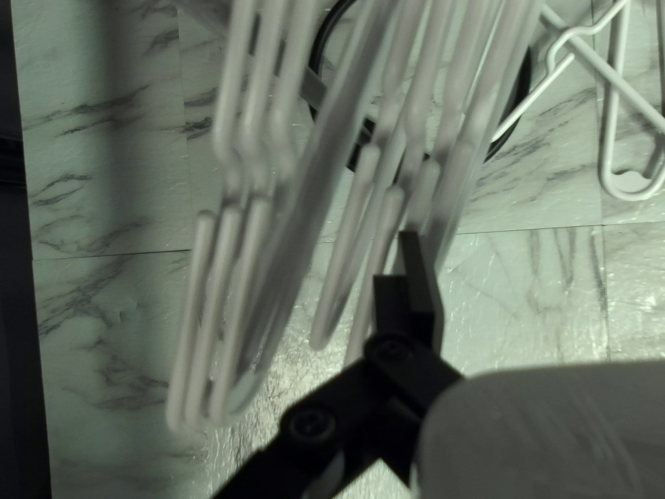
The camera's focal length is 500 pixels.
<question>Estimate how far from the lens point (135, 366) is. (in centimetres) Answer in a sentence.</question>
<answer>Point (135, 366) has a depth from the camera of 44.0 cm.</answer>
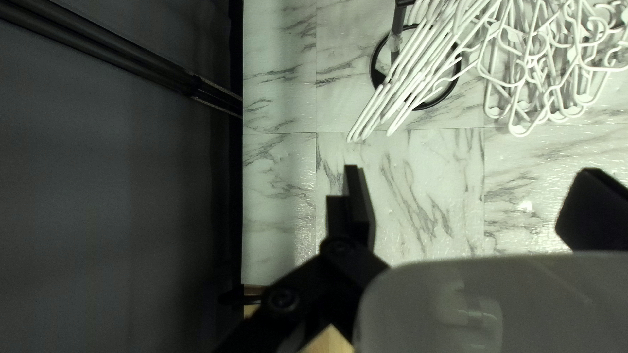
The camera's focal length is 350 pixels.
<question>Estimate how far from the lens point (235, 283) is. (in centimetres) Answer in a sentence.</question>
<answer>Point (235, 283) has a depth from the camera of 80.9 cm.</answer>
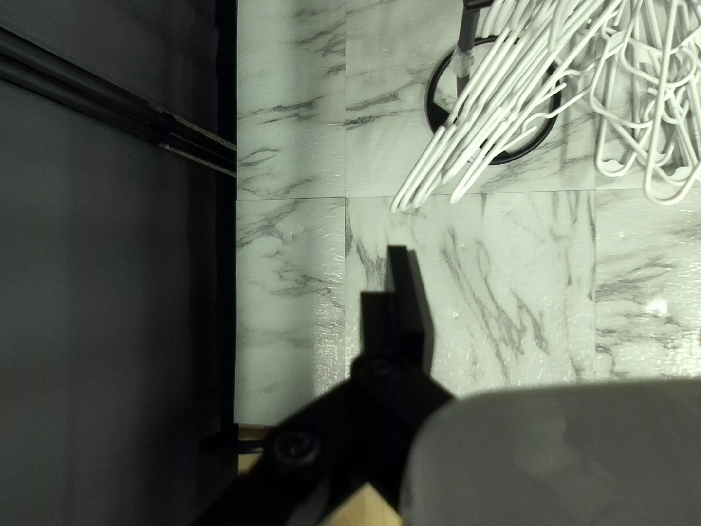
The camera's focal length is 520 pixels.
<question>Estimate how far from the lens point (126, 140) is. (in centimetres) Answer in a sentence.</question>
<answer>Point (126, 140) has a depth from the camera of 70.1 cm.</answer>
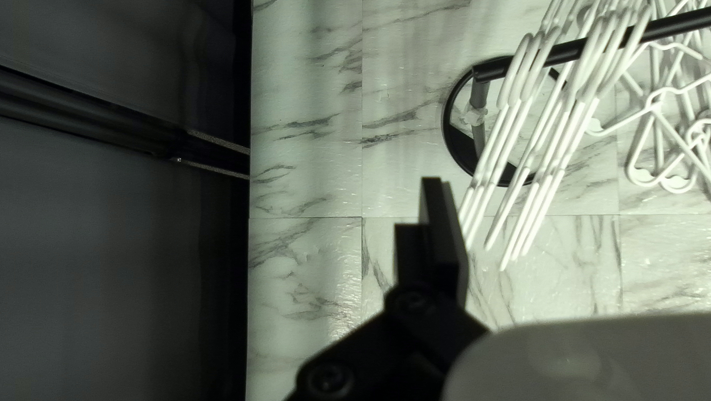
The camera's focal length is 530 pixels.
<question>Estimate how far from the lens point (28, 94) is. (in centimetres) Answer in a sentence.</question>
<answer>Point (28, 94) has a depth from the camera of 52.8 cm.</answer>
